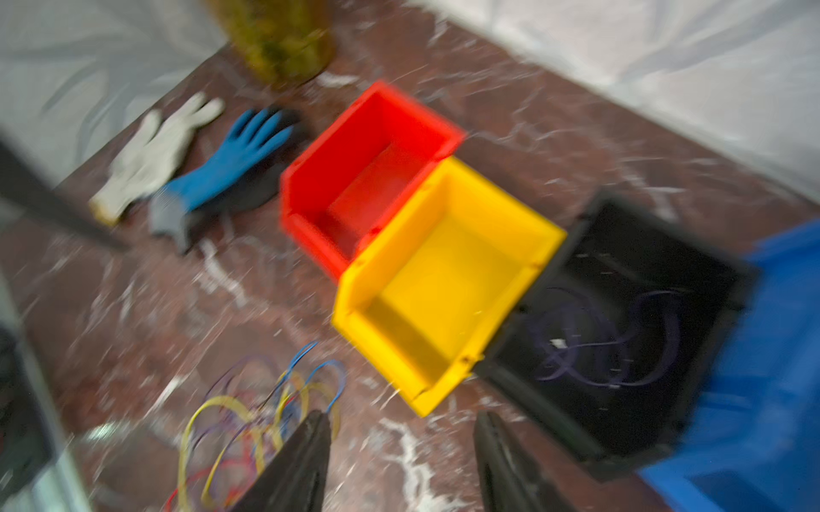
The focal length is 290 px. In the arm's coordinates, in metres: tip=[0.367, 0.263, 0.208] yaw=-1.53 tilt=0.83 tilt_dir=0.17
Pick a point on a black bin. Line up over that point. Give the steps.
Black bin: pixel (630, 271)
Where the gripper would land: (428, 394)
Offset right in the image ≈ 0.197 m
Offset up in the image ≈ 0.104 m
Image right, in the arm's axes = (cos(yaw), sin(yaw)) = (cos(-1.53), sin(-1.53)) = (0.041, -0.999)
Image up, in the arm's axes = (-sin(yaw), cos(yaw)) = (0.999, 0.041)
Move = offset right * image right + offset up * image up = 0.197 * (0.041, -0.999) + 0.104 * (0.999, 0.041) = (0.112, -0.193) m
New position = tip + move = (0.367, 0.263) + (0.112, -0.193) = (0.479, 0.070) m
Distance to move = sqrt(0.112^2 + (-0.193)^2) = 0.223 m
Lined up before the move (within 0.02 m)? 0.223 >= 0.02, so no
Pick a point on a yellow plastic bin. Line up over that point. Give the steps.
Yellow plastic bin: pixel (431, 289)
Where the gripper would land: (428, 394)
Offset right in the image ≈ 0.002 m
Offset up in the image ≈ 0.094 m
Image right, in the arm's axes = (cos(yaw), sin(yaw)) = (cos(-1.53), sin(-1.53)) = (0.041, -0.999)
Image up, in the arm's axes = (-sin(yaw), cos(yaw)) = (0.999, 0.041)
Move = offset right * image right + offset up * image up = 0.002 * (0.041, -0.999) + 0.094 * (0.999, 0.041) = (0.094, 0.002) m
New position = tip + move = (0.367, 0.263) + (0.094, 0.002) = (0.461, 0.265) m
Distance to move = sqrt(0.094^2 + 0.002^2) = 0.094 m
Lined up before the move (within 0.02 m)? 0.094 >= 0.02, so no
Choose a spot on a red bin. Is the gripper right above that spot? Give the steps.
Red bin: pixel (360, 171)
Where the gripper would land: (428, 394)
Offset right in the image ≈ -0.084 m
Offset up in the image ≈ 0.239 m
Image right, in the arm's axes = (cos(yaw), sin(yaw)) = (cos(-1.53), sin(-1.53)) = (0.041, -0.999)
Image up, in the arm's axes = (-sin(yaw), cos(yaw)) = (0.999, 0.041)
Move = offset right * image right + offset up * image up = -0.084 * (0.041, -0.999) + 0.239 * (0.999, 0.041) = (0.235, 0.094) m
New position = tip + move = (0.367, 0.263) + (0.235, 0.094) = (0.602, 0.357) m
Distance to move = sqrt(0.235^2 + 0.094^2) = 0.253 m
Lined up (within 0.02 m)? 0.253 >= 0.02, so no
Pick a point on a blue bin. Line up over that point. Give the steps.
Blue bin: pixel (736, 450)
Where the gripper would land: (428, 394)
Offset right in the image ≈ 0.169 m
Offset up in the image ≈ -0.021 m
Image right, in the arm's axes = (cos(yaw), sin(yaw)) = (cos(-1.53), sin(-1.53)) = (0.041, -0.999)
Image up, in the arm's axes = (-sin(yaw), cos(yaw)) = (0.999, 0.041)
Move = offset right * image right + offset up * image up = 0.169 * (0.041, -0.999) + (-0.021) * (0.999, 0.041) = (-0.014, -0.170) m
New position = tip + move = (0.367, 0.263) + (-0.014, -0.170) = (0.353, 0.093) m
Distance to move = sqrt((-0.014)^2 + (-0.170)^2) = 0.171 m
Lined up before the move (within 0.02 m)? 0.171 >= 0.02, so no
